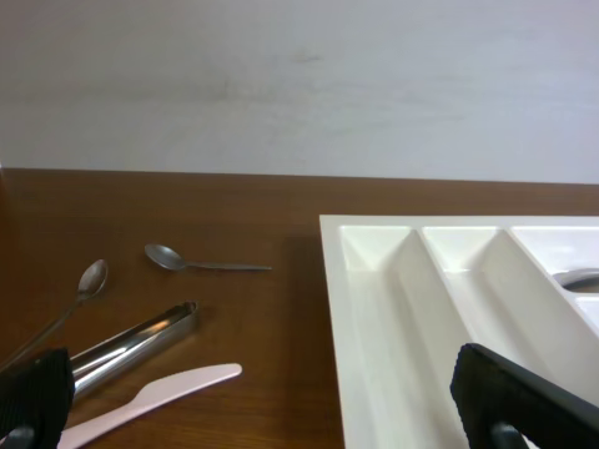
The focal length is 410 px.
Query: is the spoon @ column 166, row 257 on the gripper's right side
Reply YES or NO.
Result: NO
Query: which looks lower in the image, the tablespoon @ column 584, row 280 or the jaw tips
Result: The jaw tips
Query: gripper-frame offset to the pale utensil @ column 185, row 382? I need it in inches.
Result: Left by 2.3 inches; down by 6.3 inches; forward by 5.7 inches
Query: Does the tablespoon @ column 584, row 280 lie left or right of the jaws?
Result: Right
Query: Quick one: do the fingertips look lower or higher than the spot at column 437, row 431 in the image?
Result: Higher
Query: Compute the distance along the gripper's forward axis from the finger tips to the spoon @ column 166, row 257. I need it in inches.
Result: ~11.5 inches
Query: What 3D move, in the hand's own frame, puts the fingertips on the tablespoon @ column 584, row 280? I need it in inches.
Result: Right by 11.8 inches; down by 5.5 inches; forward by 9.7 inches
